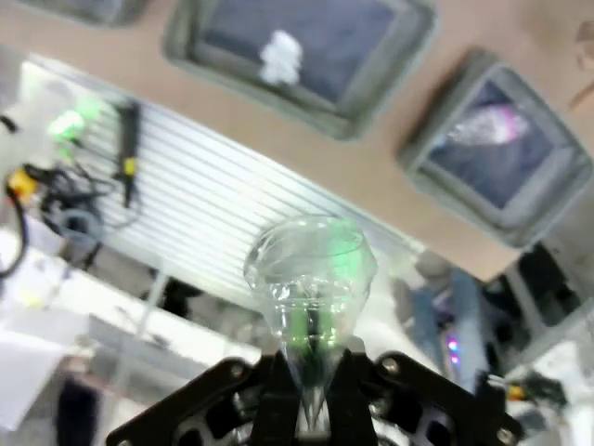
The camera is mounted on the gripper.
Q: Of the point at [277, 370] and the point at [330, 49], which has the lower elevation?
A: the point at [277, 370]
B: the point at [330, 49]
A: B
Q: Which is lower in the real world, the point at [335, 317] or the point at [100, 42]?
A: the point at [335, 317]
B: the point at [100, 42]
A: B
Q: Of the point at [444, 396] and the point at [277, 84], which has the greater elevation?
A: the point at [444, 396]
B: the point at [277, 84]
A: A
